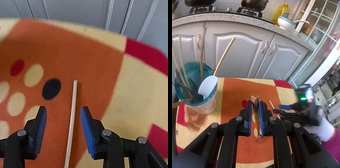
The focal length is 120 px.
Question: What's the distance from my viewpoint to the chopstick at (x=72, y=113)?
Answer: 16.4 centimetres.

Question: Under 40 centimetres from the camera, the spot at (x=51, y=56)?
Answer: yes

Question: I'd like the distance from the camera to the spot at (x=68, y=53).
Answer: 20.4 centimetres, roughly.

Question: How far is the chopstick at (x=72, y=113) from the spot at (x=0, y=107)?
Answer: 12.1 centimetres

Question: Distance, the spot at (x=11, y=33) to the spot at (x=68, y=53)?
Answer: 15.6 centimetres

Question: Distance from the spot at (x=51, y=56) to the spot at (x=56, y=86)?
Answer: About 5.9 centimetres.

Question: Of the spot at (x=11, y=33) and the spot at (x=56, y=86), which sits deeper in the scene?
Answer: The spot at (x=11, y=33), by depth.

